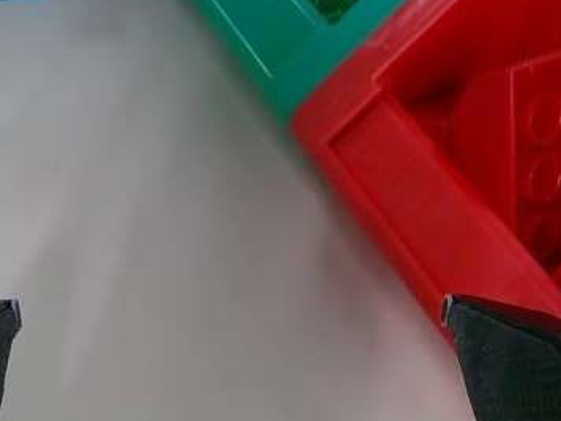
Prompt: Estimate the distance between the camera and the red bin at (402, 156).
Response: 174 millimeters

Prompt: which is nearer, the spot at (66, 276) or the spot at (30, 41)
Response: the spot at (66, 276)

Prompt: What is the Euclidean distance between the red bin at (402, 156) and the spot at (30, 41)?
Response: 140 millimeters

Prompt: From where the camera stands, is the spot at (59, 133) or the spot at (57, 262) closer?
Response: the spot at (57, 262)

